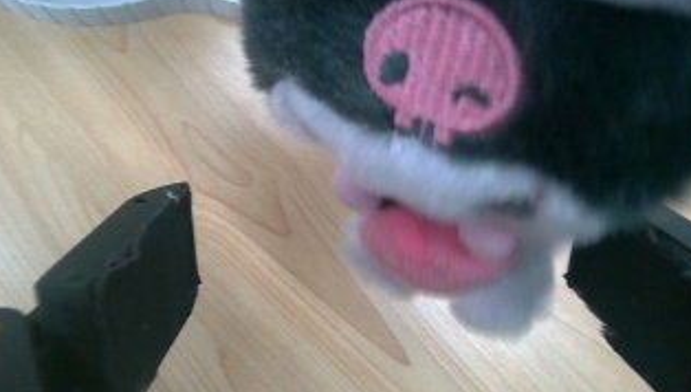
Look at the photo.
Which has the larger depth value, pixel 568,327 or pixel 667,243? It's pixel 568,327.
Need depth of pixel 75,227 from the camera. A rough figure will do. Depth: 0.19 meters.
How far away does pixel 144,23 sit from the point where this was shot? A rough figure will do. Maybe 0.19 meters.
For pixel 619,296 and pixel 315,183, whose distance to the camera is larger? Farther: pixel 315,183
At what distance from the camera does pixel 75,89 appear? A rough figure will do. That's 0.19 meters.
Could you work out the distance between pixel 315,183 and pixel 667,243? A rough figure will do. Approximately 0.14 meters.
